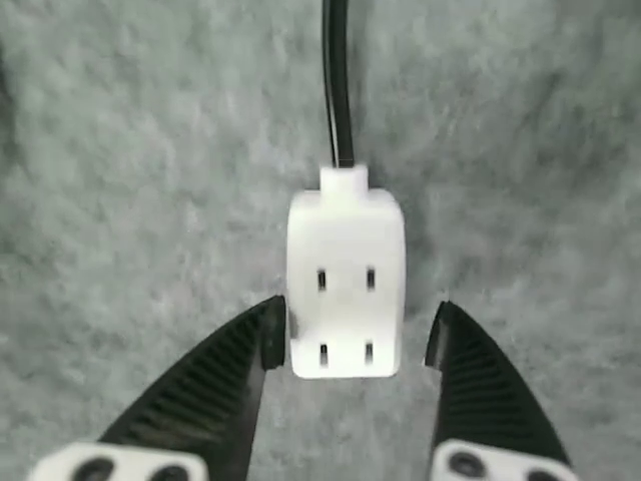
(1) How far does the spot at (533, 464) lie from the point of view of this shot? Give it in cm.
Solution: Its depth is about 7.3 cm.
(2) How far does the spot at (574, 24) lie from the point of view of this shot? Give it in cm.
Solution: Its depth is about 10.2 cm.
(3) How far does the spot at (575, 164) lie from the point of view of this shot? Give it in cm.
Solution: Its depth is about 11.7 cm.
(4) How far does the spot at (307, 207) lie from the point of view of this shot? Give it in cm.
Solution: Its depth is about 10.8 cm.
